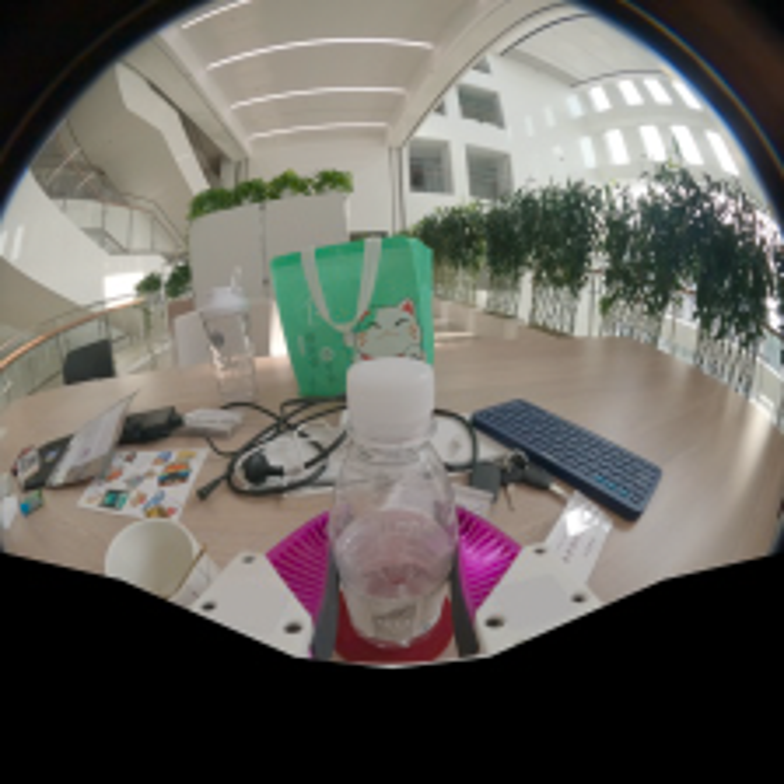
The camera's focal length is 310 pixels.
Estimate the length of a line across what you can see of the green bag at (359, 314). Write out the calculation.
True size ~ 23.0 cm
Edge pixels: (286, 330), (427, 301)
Apparent size = sqrt((427 - 286)**2 + (330 - 301)**2) = 144 px
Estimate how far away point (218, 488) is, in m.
0.293
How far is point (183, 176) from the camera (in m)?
3.869
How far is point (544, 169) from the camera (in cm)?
460.6
